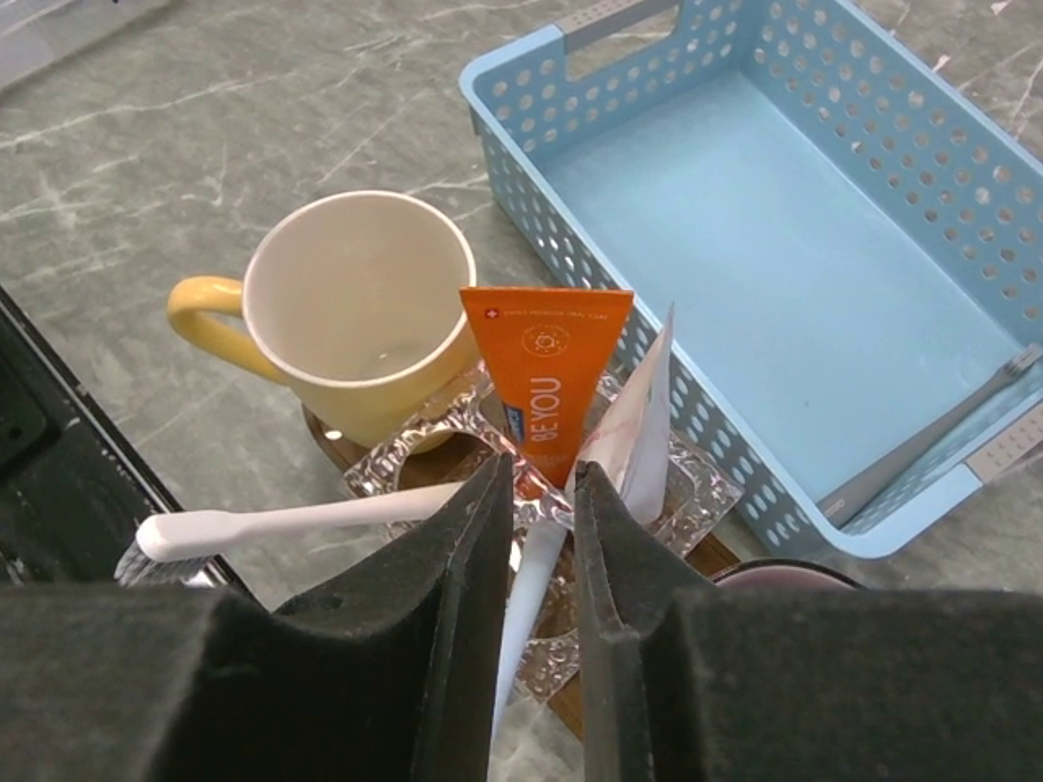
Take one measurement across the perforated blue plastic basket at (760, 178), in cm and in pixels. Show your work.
Physical size ≈ 21.4 cm
Opposite edges: (622, 357), (958, 94)
Size in the image = √((958 - 622)² + (357 - 94)²) = 427 px
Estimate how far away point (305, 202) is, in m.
0.417
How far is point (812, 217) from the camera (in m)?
0.419
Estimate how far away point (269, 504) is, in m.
0.343
